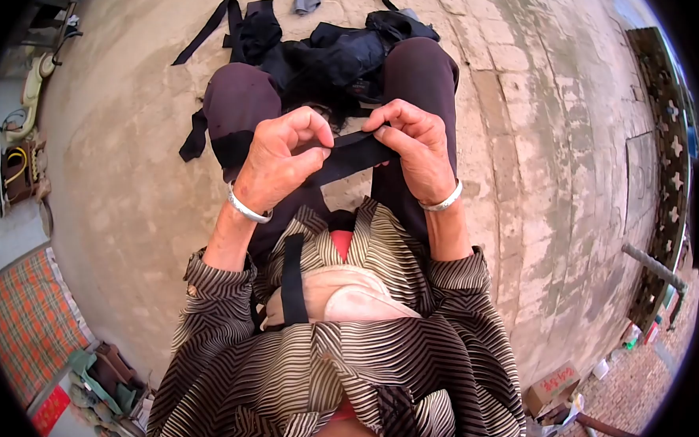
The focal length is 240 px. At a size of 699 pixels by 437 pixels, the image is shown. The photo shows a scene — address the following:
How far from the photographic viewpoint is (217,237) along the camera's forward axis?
0.235m

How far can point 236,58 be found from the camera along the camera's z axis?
0.624 meters

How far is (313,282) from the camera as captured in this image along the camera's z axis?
0.319 meters

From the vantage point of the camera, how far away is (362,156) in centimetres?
25.4

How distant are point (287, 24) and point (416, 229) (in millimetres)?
795

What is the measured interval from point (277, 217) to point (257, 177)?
6.63 inches

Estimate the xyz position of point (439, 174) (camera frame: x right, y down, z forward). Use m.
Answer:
(0.094, -0.045, 0.238)

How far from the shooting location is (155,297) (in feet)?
3.179

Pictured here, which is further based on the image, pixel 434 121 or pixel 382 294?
pixel 382 294

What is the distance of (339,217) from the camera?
41.6 centimetres

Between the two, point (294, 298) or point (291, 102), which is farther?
point (291, 102)

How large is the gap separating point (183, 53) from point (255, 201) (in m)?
0.973

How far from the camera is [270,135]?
0.641 ft

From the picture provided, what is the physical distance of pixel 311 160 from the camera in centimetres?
22.4

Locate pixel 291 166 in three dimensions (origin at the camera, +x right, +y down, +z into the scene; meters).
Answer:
(-0.052, -0.047, 0.211)

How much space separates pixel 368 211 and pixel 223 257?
23.9cm

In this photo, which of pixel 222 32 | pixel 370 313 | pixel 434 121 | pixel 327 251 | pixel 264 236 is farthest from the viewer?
pixel 222 32

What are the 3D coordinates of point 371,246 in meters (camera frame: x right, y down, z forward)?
(0.031, 0.038, 0.335)

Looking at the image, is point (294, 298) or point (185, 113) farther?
point (185, 113)

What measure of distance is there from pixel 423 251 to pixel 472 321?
135 mm

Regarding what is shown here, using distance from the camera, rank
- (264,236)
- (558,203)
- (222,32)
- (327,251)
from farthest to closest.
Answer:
(558,203), (222,32), (264,236), (327,251)

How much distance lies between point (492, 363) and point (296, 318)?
240 millimetres

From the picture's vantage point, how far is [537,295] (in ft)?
3.037
